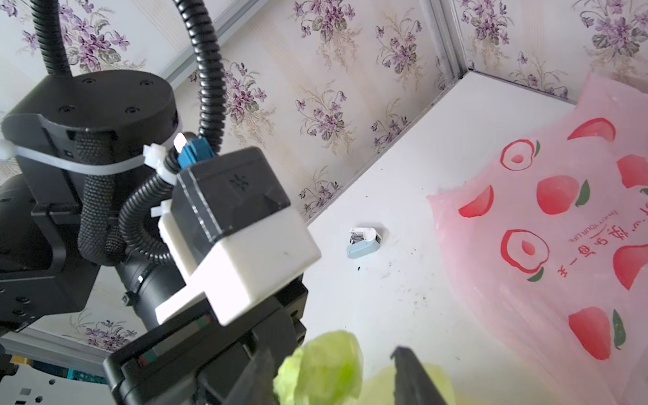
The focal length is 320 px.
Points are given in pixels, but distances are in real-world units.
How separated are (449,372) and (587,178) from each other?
0.31 m

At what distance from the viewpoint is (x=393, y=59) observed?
2.264ft

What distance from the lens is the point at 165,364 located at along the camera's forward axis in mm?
133

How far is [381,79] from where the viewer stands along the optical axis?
27.68 inches

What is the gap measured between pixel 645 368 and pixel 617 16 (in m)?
0.41

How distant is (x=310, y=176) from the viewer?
756 millimetres

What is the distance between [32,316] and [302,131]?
54.4 cm

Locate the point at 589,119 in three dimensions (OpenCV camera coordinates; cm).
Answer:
(36.9, -10.8, 43.6)

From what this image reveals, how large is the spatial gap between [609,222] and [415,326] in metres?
0.29

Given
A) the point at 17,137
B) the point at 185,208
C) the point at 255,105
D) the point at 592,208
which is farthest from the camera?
the point at 255,105

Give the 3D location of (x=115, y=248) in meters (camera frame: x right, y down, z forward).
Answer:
(-0.113, 0.023, 0.178)

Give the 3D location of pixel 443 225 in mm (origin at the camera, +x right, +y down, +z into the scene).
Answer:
(193, 33, 520)

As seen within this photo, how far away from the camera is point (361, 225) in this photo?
2.112 feet

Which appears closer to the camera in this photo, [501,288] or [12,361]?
[12,361]

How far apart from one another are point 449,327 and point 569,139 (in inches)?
11.90

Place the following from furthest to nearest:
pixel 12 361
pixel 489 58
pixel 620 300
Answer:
pixel 489 58
pixel 620 300
pixel 12 361

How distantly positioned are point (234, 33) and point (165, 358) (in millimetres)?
529

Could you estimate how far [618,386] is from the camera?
344 millimetres

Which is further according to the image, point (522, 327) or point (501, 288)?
point (501, 288)

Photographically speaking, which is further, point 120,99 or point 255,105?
point 255,105

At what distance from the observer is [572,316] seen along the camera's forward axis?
1.287ft

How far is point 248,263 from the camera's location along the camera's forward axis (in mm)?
109

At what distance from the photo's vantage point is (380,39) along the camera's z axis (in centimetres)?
65.6
